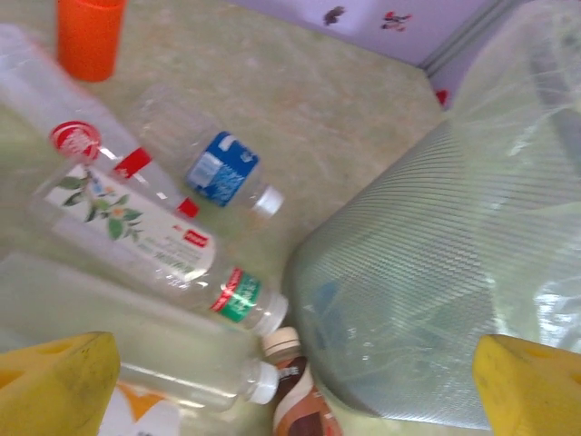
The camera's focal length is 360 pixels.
distance from the surface at 7,114 to the surface at 444,256 is roughly 14.1 inches
Comparing how far the surface at 576,95 and the surface at 444,256 are from the camera, the farther is the surface at 444,256.
Measured from the camera, the surface at 454,350 is 8.1 inches away.
The camera is separated from the surface at 186,278 by 10.3 inches.
The segment joining the surface at 454,350 and the surface at 472,99 has a length of 5.6 inches.
A string stretched from the surface at 151,84 to the surface at 576,95 would measure 14.9 inches.
